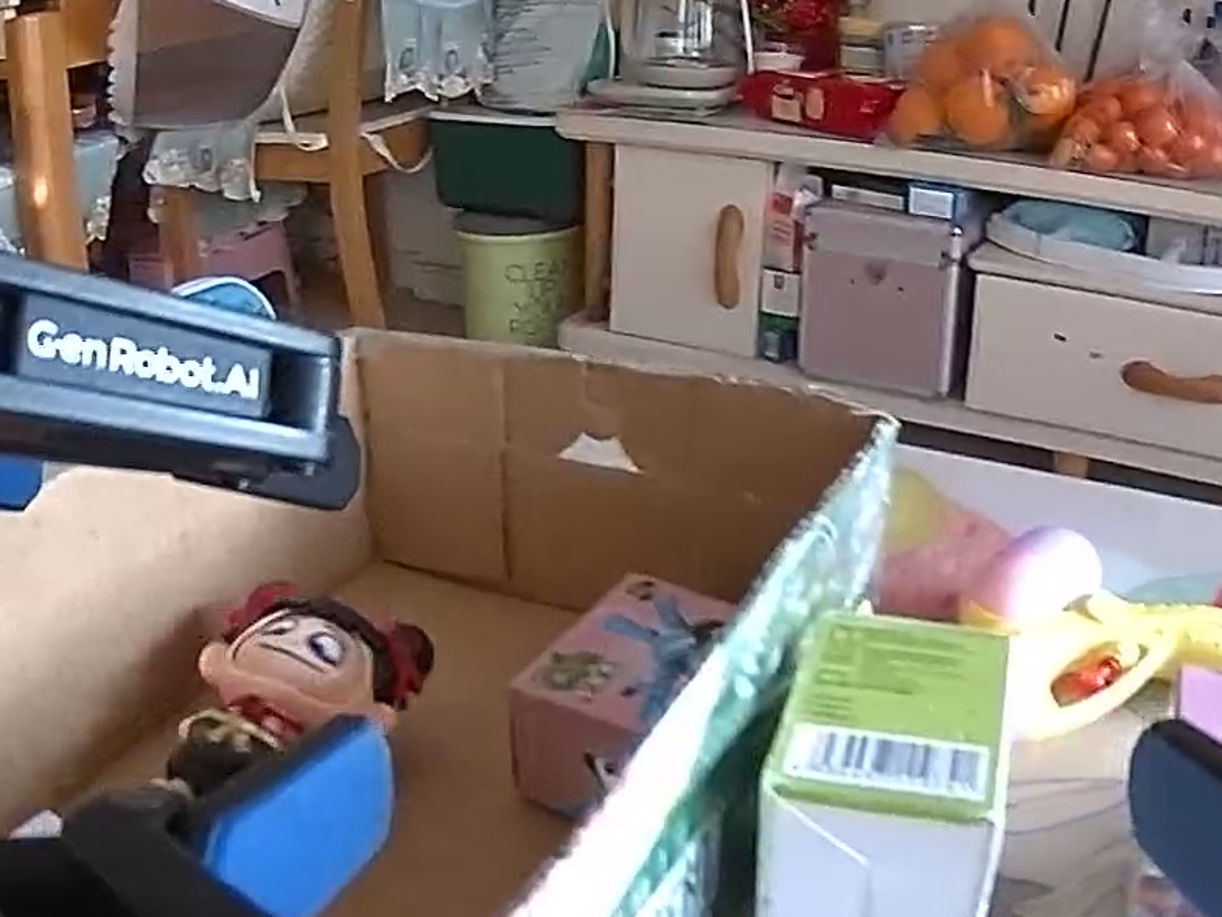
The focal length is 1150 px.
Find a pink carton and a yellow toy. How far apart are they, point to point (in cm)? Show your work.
Pink carton: pixel (602, 690), depth ≈ 30.6 cm
Yellow toy: pixel (1115, 644), depth ≈ 37.4 cm
Gap in the image plane ≈ 16.3 cm
Depth gap = 37.4 − 30.6 = 6.8 cm
Total distance = √(gap in the image plane² + depth gap²) = √(16.3² + 6.8²) = 17.7 cm
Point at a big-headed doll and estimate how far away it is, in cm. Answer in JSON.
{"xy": [299, 652], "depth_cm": 30.1}
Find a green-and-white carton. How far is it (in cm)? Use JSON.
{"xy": [897, 815], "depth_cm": 22.3}
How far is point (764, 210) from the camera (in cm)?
143.7
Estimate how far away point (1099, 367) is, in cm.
133.9
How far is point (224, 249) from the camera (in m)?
1.77
